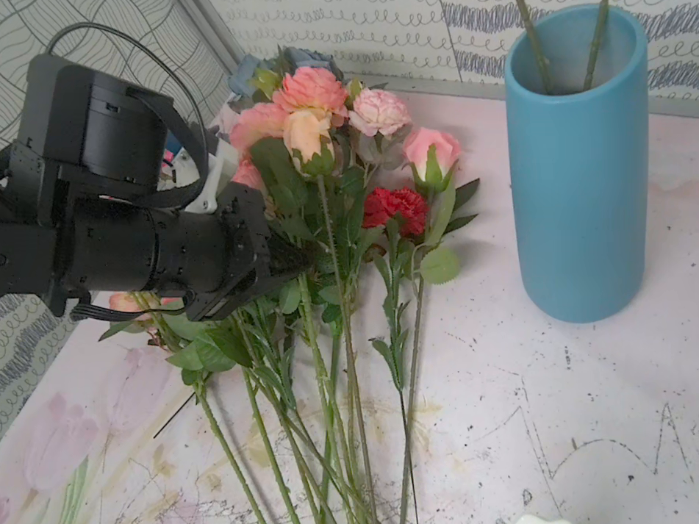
Question: Would the shorter pink rose near <381, 111> have to move leftward in the image to sit directly above or below the blue vase?
Answer: no

Question: Would a stick that only spans the distance from the camera to the red carnation be long enough to touch the blue vase from the camera?
Answer: yes

Question: Would turning the camera right swing it away from or toward the blue vase?
Answer: toward

Question: If pixels are streamed from the bottom row upward, does the red carnation arrive before the shorter pink rose near <381, 111>?
Answer: yes

Question: For which would a laser rangefinder at the camera measure a longer light flight time: the red carnation or the blue vase?
Answer: the red carnation

Question: If you spun the picture half a turn, which of the red carnation or the shorter pink rose near <381, 111> would sit higher in the frame?
Answer: the red carnation

